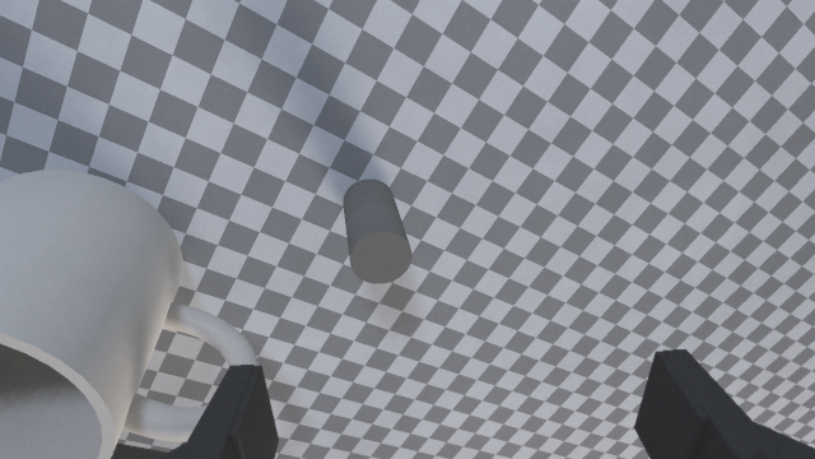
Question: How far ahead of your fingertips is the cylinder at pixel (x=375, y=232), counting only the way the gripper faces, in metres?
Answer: 0.056 m

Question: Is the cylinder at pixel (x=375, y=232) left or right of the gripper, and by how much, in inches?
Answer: 0.8 in to the left

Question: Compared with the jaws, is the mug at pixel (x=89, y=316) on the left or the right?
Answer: left

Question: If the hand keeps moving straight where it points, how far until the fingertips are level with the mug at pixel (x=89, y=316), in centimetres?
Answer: 2.5 cm

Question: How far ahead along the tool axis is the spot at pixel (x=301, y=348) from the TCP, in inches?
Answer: 3.7 in

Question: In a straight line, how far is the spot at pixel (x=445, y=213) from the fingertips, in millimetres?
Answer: 102 mm

